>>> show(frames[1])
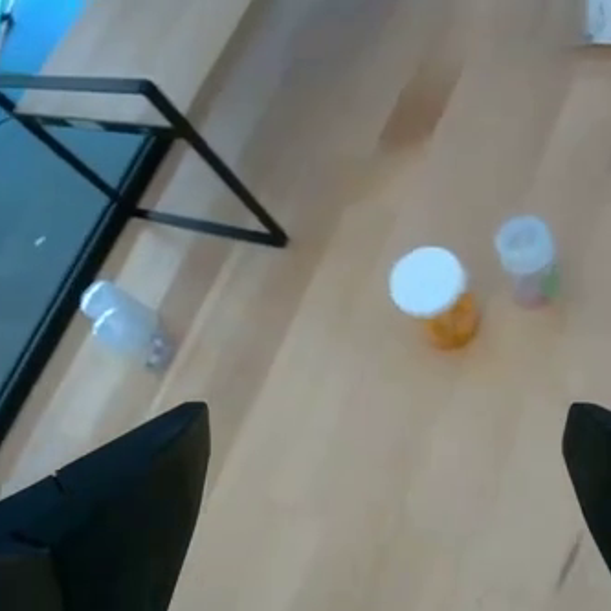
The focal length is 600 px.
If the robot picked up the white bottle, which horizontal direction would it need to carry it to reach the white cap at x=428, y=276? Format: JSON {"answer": "right"}
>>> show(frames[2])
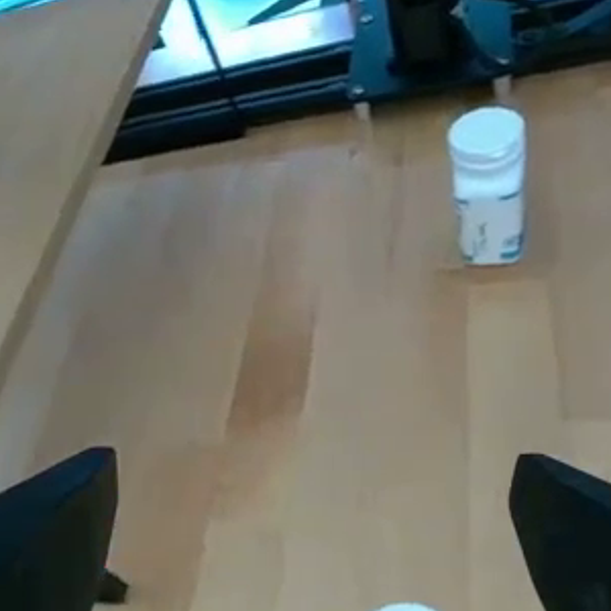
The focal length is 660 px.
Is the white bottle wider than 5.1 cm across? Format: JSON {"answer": false}
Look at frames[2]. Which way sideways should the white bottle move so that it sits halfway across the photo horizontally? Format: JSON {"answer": "left"}
